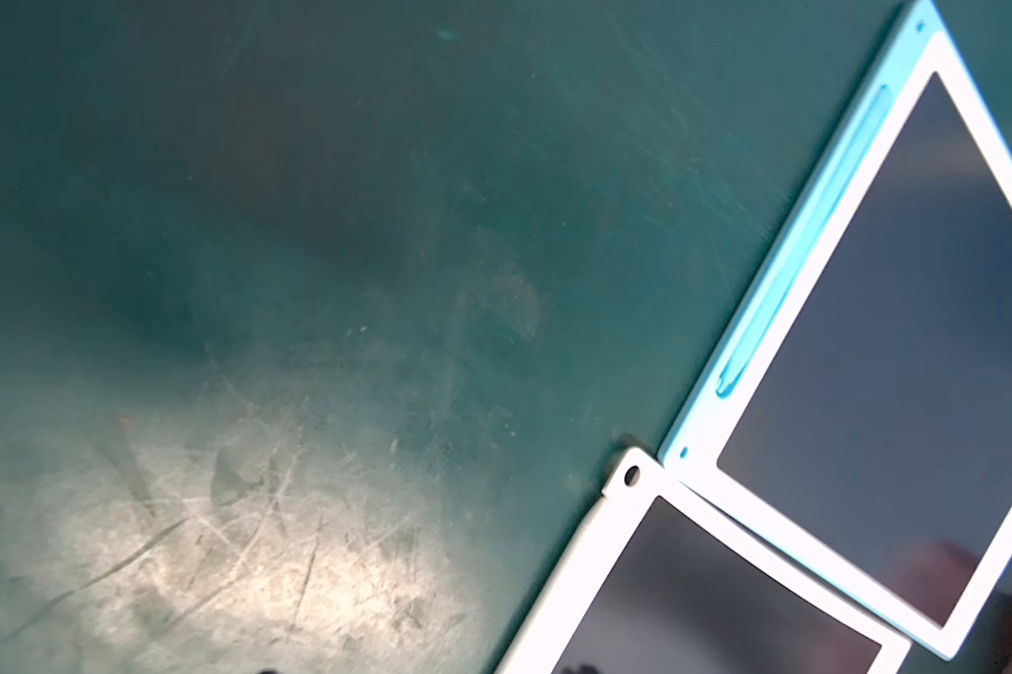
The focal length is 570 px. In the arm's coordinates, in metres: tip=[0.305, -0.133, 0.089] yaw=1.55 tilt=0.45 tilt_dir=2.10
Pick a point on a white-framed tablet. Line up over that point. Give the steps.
White-framed tablet: at (912, 368)
Spot straight below the gripper: (329, 441)
Offset right in the image ≈ 0.263 m
Offset up in the image ≈ -0.012 m, after correcting for the viewing angle (in raw pixels, the point is above the landing spot)
Image right, in the arm's axes = (cos(yaw), sin(yaw)) = (cos(1.55), sin(1.55)) = (0.021, 1.000)
Image up, in the arm's axes = (-sin(yaw), cos(yaw)) = (-1.000, 0.021)
Move = offset right × image right + offset up × image up = 0.263 × (0.021, 1.000) + (-0.012) × (-1.000, 0.021) = (0.018, 0.263) m
New position = tip + move = (0.305, -0.133) + (0.018, 0.263) = (0.323, 0.130) m
Distance to move = √(0.018² + 0.263²) = 0.264 m
Lined up before the move (within 0.02 m)? 0.264 ≥ 0.02, so no
